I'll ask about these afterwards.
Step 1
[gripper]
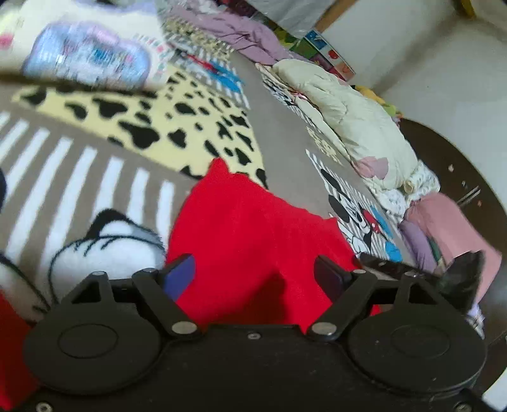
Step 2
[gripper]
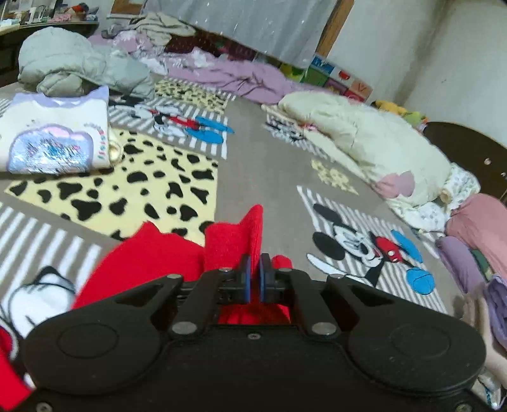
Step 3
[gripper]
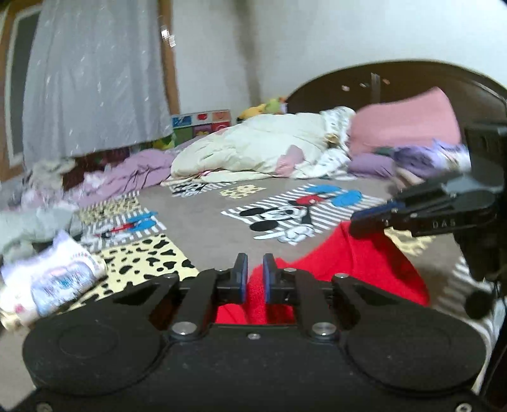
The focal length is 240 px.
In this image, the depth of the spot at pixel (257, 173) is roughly 101.1 centimetres.
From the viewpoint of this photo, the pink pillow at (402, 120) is 89.2 centimetres away.
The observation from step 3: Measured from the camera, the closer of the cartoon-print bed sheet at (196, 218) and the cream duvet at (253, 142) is the cartoon-print bed sheet.
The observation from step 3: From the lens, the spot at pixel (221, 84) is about 184.0 centimetres away.
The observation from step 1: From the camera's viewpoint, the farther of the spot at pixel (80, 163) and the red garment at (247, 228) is the red garment at (247, 228).
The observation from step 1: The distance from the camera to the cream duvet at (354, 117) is 83.4 centimetres.
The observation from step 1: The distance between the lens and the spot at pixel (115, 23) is 17.8 centimetres.
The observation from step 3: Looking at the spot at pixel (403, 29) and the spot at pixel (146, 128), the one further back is the spot at pixel (146, 128).
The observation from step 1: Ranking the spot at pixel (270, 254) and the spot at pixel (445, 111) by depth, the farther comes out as the spot at pixel (445, 111).
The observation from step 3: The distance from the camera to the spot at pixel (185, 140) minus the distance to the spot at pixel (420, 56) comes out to 91.2 centimetres.
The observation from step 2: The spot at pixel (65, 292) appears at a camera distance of 15.2 centimetres.
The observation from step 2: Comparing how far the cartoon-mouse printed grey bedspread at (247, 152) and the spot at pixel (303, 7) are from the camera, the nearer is the cartoon-mouse printed grey bedspread at (247, 152).
